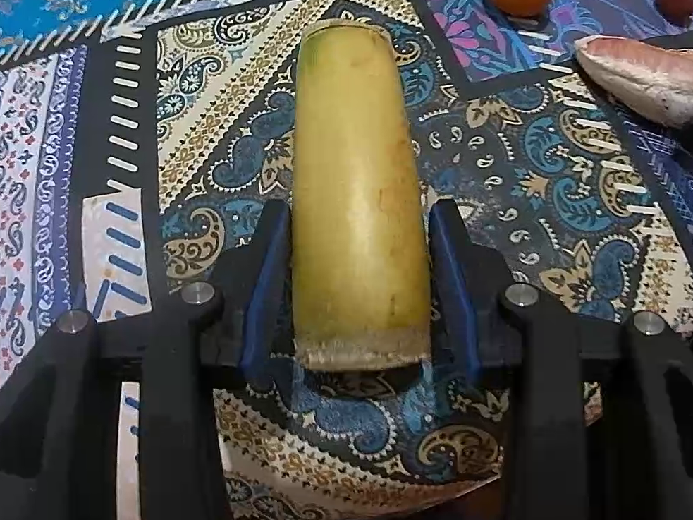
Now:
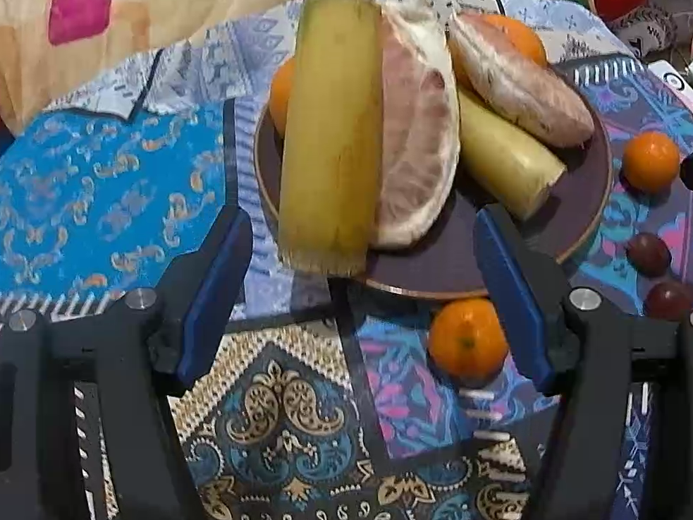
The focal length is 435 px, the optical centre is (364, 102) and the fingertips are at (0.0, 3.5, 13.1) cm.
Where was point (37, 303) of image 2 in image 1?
[84, 27]
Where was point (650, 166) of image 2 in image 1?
out of view
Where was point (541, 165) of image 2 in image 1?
out of view
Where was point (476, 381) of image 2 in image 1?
[531, 20]
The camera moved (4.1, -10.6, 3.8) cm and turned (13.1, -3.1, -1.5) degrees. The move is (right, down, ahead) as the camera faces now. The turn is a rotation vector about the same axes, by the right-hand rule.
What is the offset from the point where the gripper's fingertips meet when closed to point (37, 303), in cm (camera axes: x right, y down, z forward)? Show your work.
Match in image 1: (84, 27)
Lens distortion: too large to triangulate
Depth by eye: about 16.4 cm
Right of the camera: about -17.6 cm
Down from the camera: about 10.8 cm
Offset = (right, down, depth) - fingertips = (-17.6, 10.8, 16.4) - (0.0, 3.5, 13.1) = (-17.6, 7.3, 3.3) cm
Between the fingers? no
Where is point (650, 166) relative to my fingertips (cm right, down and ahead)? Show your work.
Match in image 1: out of view, so can't triangulate
Depth by eye: about 20.0 cm
Right of the camera: about 15.8 cm
Down from the camera: about 3.6 cm
Offset = (right, down, depth) - fingertips = (15.8, 3.6, 20.0) - (0.0, 3.5, 13.1) = (15.8, 0.1, 6.9) cm
Between the fingers? no
